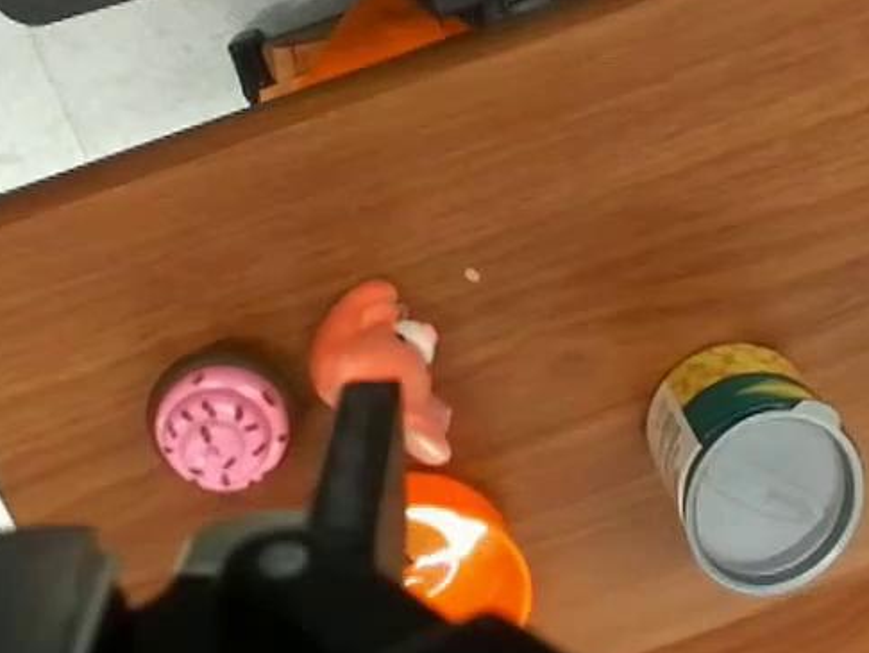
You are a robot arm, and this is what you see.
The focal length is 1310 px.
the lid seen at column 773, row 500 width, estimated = 65 millimetres.
